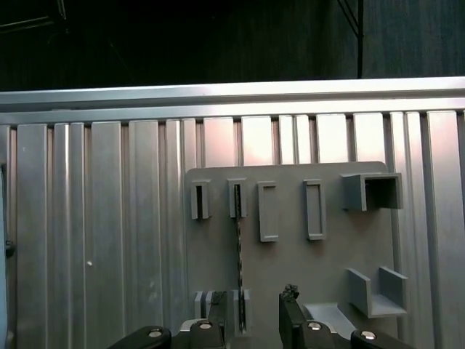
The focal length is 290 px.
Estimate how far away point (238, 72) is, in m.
1.136
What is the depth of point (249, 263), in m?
0.291
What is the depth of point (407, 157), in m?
0.304
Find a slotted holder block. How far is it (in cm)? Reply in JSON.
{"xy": [389, 302], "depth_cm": 26.7}
